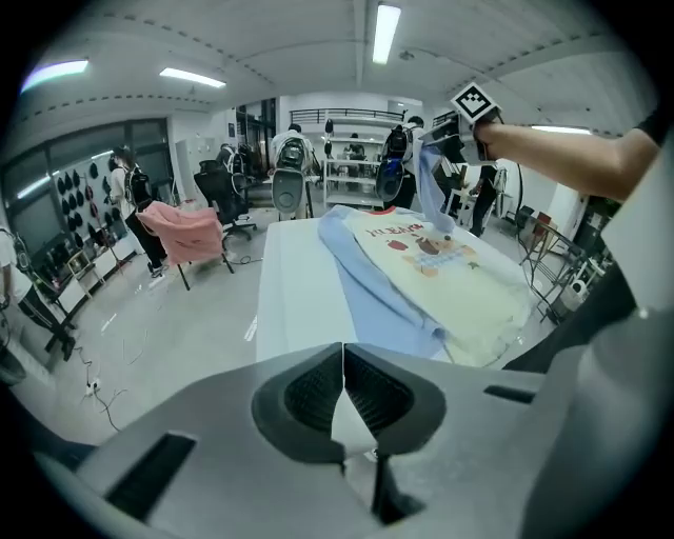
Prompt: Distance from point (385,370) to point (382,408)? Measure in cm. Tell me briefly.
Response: Looks like 2.6 centimeters.

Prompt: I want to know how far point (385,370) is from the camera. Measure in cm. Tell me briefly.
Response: About 6.6 centimeters.

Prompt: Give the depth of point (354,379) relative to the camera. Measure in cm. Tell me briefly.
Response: I'd estimate 8.7 centimeters.

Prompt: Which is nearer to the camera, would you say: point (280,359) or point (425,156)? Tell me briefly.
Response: The closer one is point (280,359).

